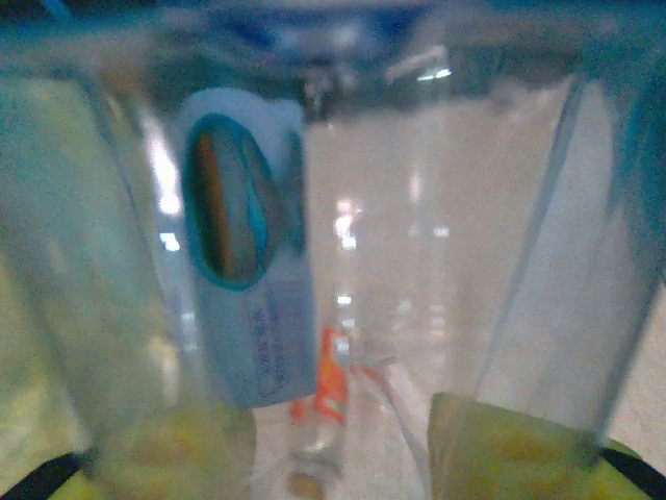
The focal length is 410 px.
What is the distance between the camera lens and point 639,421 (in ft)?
1.240

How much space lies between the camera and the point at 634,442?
37.2 cm

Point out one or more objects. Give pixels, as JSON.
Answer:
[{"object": "pale blue label", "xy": [250, 302]}]

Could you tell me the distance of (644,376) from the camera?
0.392 metres
